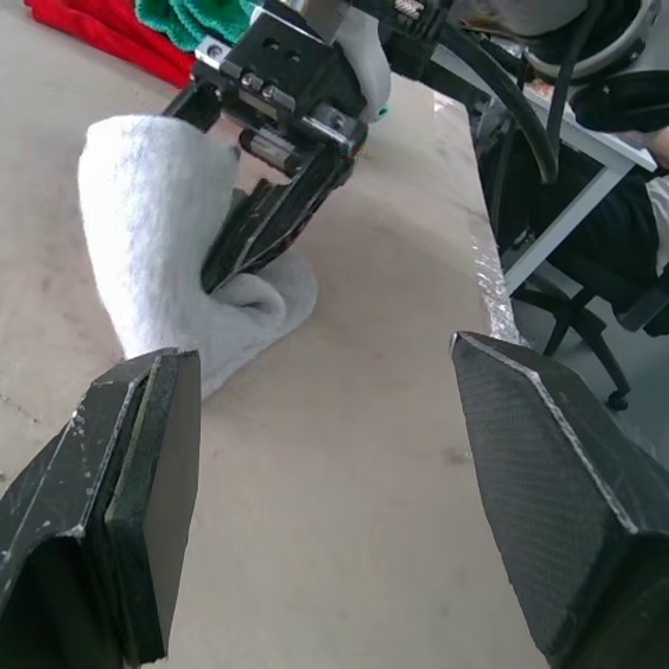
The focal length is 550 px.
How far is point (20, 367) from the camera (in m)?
0.17
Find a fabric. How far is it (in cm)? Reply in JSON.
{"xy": [158, 177], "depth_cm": 17.5}
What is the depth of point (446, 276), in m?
0.33
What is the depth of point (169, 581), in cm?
6.7
